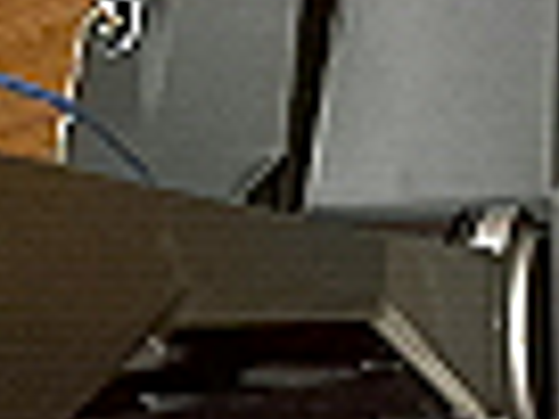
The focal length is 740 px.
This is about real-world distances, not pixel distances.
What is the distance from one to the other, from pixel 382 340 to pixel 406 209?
20.7 centimetres

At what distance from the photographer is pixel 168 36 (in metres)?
0.609

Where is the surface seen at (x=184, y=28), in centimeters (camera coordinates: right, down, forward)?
(-7.4, -14.5, 60.1)

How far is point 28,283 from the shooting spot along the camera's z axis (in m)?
0.134

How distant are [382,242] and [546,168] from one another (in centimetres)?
21.6

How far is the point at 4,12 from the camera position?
3.514 feet

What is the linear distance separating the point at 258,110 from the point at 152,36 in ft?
0.440

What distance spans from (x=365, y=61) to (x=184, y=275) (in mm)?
394

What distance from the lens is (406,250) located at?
276 millimetres

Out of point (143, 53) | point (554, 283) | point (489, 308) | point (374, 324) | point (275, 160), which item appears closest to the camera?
point (374, 324)

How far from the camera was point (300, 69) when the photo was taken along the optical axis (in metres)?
0.539

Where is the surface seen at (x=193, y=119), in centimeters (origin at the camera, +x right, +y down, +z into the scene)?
(-6.4, -6.9, 57.4)

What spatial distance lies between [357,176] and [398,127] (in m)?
0.045

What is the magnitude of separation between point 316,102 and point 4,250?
0.428 m

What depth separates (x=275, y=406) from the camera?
0.246m

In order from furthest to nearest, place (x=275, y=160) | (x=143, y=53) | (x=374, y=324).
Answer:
(x=143, y=53) > (x=275, y=160) > (x=374, y=324)

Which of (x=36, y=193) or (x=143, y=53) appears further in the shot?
(x=143, y=53)

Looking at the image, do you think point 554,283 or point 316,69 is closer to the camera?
point 554,283

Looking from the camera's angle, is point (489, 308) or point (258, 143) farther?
point (258, 143)

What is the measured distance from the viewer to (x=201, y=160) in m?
0.560

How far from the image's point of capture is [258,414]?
0.240 metres

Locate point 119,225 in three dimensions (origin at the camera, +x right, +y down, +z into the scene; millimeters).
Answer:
(-32, 3, 157)

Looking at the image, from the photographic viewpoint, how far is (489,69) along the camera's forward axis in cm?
48.8
